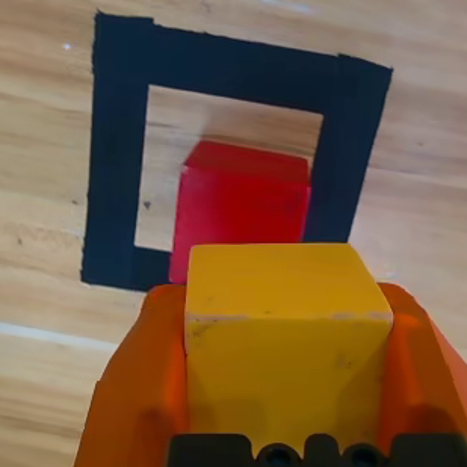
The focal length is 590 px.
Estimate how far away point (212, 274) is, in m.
0.134
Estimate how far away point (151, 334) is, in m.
0.122
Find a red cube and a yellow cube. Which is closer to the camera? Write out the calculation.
Red cube: at (242, 195), depth: about 18.0 cm
Yellow cube: at (289, 321), depth: about 12.0 cm
Depths: 12.0 < 18.0
Answer: yellow cube
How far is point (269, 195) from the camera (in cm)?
17.9
